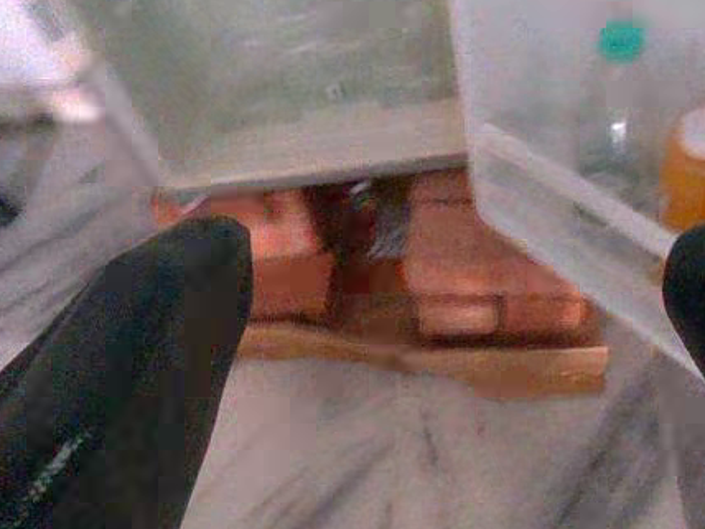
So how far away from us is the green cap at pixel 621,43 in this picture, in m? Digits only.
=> 0.466
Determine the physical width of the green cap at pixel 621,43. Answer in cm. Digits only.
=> 3.0
